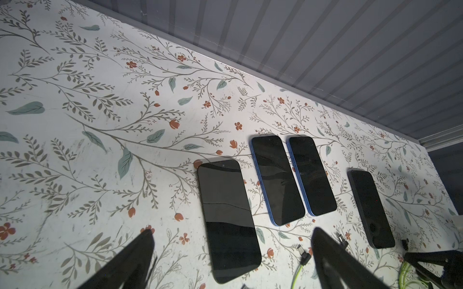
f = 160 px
1. From the tips of the fingers, how far is it to the black phone seen at <230, 230>?
The Euclidean distance from the gripper fingertips to the black phone seen at <230, 230> is 145 mm.
